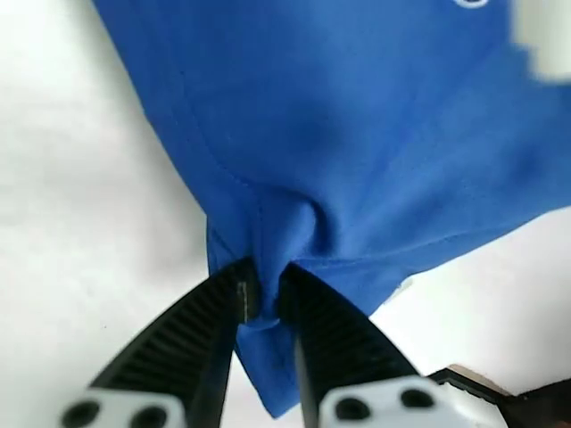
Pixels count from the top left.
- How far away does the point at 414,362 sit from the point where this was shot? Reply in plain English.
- It's 22.2 centimeters away.
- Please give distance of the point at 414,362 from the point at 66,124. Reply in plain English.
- approx 20.2 centimeters
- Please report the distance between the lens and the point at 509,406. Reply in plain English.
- I'd estimate 24.4 centimeters.
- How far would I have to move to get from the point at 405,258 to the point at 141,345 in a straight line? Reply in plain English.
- 11.7 centimeters or so.
